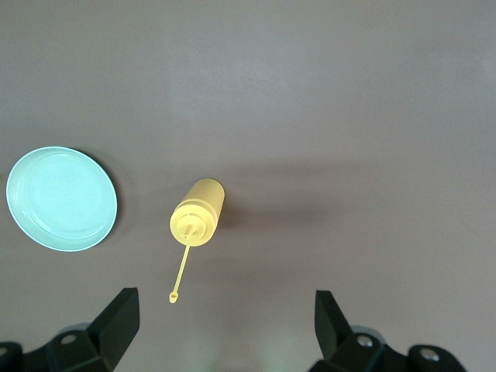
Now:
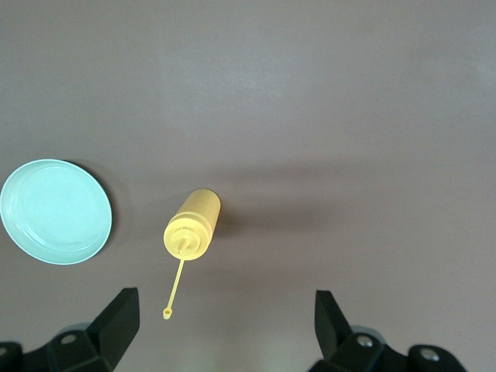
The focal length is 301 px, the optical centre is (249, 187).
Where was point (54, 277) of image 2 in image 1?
[59, 263]
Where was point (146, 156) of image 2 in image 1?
[152, 145]
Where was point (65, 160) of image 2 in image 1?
[71, 148]
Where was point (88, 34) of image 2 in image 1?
[96, 22]
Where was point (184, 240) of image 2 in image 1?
[191, 226]
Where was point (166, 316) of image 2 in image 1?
[172, 300]
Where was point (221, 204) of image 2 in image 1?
[225, 194]
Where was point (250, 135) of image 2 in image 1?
[255, 125]
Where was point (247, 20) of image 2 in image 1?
[254, 11]
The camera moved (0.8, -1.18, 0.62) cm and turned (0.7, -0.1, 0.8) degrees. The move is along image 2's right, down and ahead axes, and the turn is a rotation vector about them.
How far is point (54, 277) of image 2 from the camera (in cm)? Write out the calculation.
Match in image 1: (59, 263)
Lens distortion: small
With the camera's turn undone = (59, 263) rotated by (-0.7, 0.1, -0.8) degrees = (60, 269)
Shift in y = 269 − 277 = -8 px, too small to triangulate
Depth ≈ 58.9 cm
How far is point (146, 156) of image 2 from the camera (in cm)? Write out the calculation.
Match in image 1: (152, 145)
Lens distortion: small
With the camera's turn undone = (152, 145) rotated by (-0.7, 0.1, -0.8) degrees = (152, 150)
Shift in x = 152 − 146 = 6 px, too small to triangulate
Depth ≈ 53.8 cm
